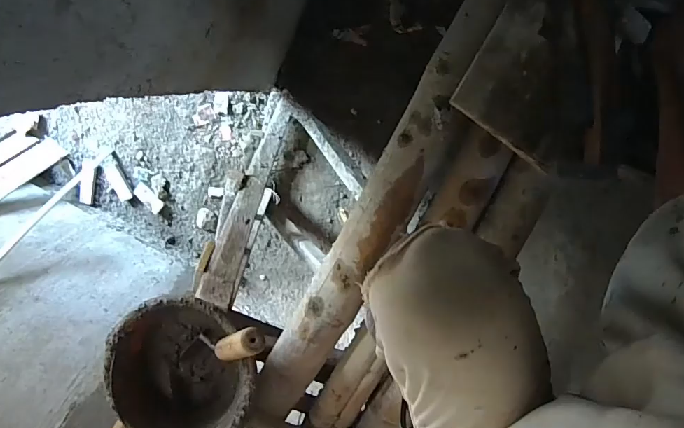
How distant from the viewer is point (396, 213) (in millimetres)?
616

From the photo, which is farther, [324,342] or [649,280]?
[324,342]

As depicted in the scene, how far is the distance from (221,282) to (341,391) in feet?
0.99

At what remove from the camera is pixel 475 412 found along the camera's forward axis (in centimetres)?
31.8

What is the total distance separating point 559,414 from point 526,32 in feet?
1.51

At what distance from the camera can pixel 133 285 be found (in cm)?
167.6

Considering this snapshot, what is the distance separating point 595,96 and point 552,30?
0.11 meters

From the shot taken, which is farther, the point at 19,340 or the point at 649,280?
the point at 19,340

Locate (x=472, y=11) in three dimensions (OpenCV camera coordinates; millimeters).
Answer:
(186, -288, 548)

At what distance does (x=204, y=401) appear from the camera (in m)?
0.66

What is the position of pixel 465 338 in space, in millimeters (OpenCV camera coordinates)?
(78, 81, 260)

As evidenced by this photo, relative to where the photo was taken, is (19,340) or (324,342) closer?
(324,342)

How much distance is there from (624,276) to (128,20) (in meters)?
0.58

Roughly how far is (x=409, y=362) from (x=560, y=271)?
0.87 meters

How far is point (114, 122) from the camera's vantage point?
209.5 centimetres

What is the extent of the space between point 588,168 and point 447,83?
0.749ft

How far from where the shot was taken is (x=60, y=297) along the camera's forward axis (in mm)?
1386

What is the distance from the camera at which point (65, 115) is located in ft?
6.83

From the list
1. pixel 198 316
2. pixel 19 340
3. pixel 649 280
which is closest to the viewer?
pixel 649 280

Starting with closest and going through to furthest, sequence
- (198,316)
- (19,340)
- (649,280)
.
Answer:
(649,280), (198,316), (19,340)

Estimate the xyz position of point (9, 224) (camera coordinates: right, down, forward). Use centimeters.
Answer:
(-156.3, 8.7, 158.0)

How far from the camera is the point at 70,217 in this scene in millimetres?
1907

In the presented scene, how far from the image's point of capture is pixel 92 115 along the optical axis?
208.4 cm
